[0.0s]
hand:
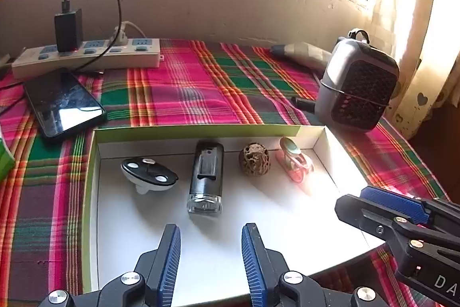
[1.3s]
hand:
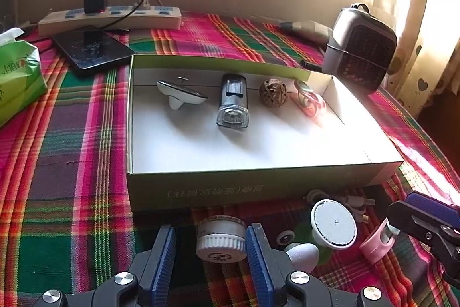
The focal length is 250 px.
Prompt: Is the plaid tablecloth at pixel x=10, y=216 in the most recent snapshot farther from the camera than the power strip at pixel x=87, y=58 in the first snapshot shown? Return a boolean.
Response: False

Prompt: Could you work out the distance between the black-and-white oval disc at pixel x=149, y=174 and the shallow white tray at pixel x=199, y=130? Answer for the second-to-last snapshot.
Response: About 6.3 cm

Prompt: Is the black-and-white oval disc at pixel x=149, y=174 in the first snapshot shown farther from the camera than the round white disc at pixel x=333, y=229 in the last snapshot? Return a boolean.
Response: True

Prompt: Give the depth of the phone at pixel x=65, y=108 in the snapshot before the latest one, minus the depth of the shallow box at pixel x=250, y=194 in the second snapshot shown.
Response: 8.7 cm

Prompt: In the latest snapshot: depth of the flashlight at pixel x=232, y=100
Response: About 20.4 cm

